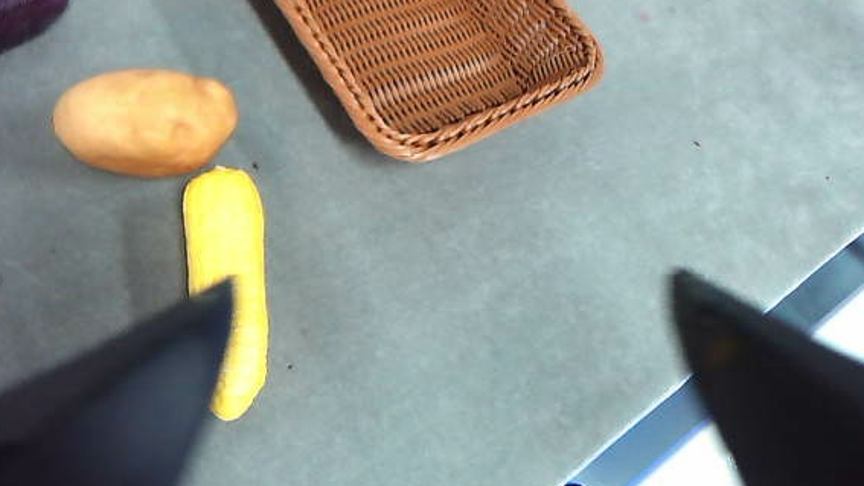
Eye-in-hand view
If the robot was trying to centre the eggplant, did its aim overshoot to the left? No
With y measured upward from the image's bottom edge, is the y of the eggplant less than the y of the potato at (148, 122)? No
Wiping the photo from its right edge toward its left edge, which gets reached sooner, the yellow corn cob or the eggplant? The yellow corn cob
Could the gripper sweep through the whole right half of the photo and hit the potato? No
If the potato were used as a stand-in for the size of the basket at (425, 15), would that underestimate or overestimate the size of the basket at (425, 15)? Underestimate
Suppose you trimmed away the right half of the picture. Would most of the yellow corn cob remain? Yes
